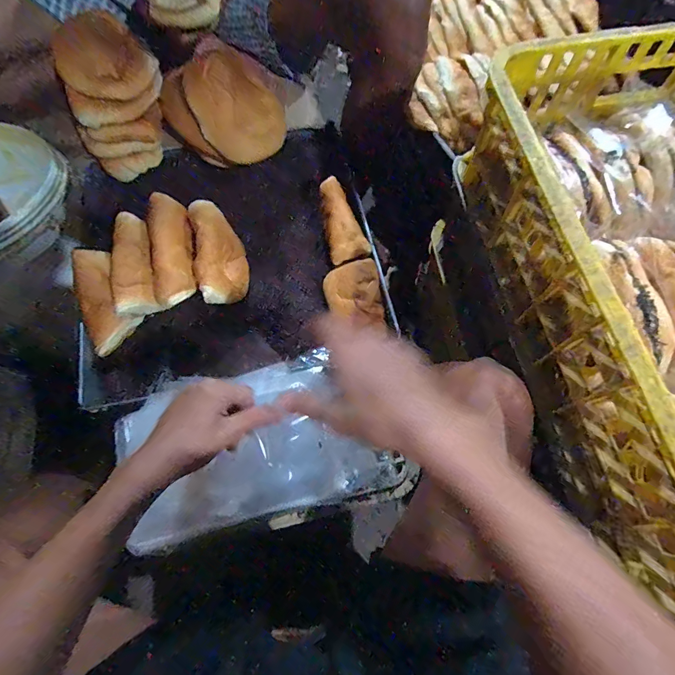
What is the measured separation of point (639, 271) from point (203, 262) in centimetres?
47.5

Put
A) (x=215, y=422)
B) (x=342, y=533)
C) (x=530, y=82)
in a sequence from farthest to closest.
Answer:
(x=342, y=533), (x=530, y=82), (x=215, y=422)

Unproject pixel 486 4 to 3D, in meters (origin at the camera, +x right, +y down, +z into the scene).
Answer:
(0.267, -0.594, 0.678)

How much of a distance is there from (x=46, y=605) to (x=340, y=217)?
518mm

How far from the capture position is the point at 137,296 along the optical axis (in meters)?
0.51

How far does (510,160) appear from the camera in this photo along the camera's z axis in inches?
14.42

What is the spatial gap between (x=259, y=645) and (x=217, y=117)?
27.36 inches

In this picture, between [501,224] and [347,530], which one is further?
[347,530]

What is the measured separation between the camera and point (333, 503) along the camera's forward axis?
499 millimetres

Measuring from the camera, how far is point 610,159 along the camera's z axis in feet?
1.29

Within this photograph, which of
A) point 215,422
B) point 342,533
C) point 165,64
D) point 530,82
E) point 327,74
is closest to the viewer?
point 215,422

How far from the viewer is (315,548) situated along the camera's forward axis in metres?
0.47

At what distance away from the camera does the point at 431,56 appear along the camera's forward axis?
66.4 cm

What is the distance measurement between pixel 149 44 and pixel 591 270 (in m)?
0.75

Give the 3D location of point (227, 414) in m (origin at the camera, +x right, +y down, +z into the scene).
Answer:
(-0.104, 0.073, 0.359)

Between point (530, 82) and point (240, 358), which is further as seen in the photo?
point (240, 358)

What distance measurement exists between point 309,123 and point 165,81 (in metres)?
0.23

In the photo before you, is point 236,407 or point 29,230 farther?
point 29,230

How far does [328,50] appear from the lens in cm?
64.2

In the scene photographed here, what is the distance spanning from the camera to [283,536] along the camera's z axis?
0.47m

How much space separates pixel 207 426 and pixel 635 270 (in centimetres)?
40.9

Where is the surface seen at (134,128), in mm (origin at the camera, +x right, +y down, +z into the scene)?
(-316, -324, 590)

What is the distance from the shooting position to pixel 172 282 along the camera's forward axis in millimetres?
517
